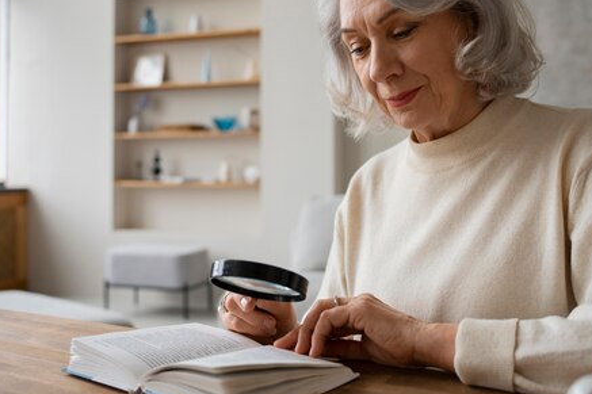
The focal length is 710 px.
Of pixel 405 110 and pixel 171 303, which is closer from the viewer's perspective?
pixel 405 110

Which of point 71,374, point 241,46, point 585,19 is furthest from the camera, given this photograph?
point 241,46

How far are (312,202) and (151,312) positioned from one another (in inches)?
66.9

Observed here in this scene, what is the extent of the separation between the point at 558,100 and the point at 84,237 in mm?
3802

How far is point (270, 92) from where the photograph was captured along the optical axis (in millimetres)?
5111

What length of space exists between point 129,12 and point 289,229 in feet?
7.61

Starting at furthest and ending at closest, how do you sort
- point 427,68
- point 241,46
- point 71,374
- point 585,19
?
point 241,46 > point 585,19 > point 427,68 > point 71,374

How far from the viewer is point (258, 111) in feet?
17.7

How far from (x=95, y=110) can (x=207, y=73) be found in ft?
3.34

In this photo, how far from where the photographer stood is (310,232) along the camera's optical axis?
407 centimetres

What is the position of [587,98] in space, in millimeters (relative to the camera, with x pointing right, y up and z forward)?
(1891, 641, 4473)

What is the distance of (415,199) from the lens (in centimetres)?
132

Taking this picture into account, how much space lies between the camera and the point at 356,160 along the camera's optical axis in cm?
507

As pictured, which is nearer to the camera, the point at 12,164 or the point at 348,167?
the point at 348,167

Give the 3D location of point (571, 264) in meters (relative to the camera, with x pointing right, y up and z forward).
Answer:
(0.43, -0.11, 1.09)

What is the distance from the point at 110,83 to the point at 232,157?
115 centimetres

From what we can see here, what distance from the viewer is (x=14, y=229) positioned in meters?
5.93

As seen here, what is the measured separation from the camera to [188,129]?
17.8ft

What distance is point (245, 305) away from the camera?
1.21m

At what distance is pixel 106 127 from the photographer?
572 cm

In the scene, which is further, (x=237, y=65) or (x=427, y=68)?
(x=237, y=65)

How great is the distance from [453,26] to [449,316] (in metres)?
0.52

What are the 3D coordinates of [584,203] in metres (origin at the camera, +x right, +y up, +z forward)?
(0.44, -0.01, 1.05)
